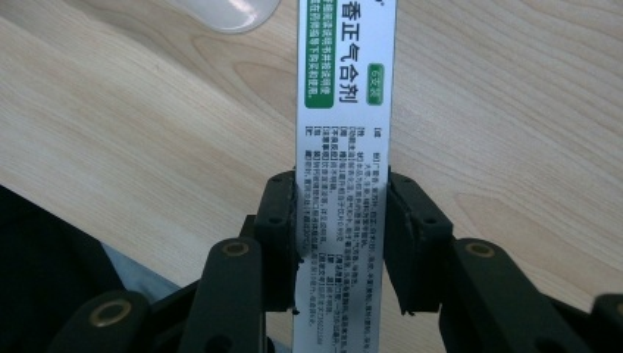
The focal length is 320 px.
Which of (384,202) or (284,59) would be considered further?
(284,59)

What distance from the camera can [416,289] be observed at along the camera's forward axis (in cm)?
7.7

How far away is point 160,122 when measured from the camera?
0.613ft

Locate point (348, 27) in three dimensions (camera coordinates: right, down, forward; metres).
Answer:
(0.010, -0.040, 0.086)

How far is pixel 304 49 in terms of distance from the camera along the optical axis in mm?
88

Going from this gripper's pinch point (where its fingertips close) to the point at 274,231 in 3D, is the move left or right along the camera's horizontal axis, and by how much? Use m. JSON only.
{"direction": "left", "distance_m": 0.017}

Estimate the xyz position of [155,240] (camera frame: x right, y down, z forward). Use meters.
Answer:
(-0.095, 0.039, 0.195)

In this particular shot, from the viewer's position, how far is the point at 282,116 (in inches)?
7.27

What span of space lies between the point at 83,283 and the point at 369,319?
286 millimetres

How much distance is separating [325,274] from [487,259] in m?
0.04

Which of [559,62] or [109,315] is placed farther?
[559,62]

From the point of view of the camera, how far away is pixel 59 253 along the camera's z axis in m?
0.27

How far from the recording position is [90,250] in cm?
28.7

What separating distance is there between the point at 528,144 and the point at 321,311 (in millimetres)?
161

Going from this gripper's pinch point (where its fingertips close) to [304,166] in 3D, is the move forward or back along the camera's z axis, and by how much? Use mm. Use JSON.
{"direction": "back", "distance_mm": 19}

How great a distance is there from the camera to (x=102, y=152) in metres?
0.19

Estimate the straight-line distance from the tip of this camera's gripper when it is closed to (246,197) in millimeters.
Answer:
92

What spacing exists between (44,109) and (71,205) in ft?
0.19

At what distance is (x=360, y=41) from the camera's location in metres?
0.09

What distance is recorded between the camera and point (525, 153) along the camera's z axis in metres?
0.18

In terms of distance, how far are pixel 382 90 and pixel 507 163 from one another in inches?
5.32

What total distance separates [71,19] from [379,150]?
0.20m

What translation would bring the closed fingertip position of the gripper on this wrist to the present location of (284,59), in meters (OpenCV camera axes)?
(-0.024, -0.073, 0.069)

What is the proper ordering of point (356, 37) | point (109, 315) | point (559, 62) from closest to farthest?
point (109, 315) → point (356, 37) → point (559, 62)

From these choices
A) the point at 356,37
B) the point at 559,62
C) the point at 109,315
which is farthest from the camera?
the point at 559,62

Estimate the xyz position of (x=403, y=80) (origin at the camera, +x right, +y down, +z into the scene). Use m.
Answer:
(0.052, -0.054, 0.181)

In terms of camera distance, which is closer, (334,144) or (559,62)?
(334,144)
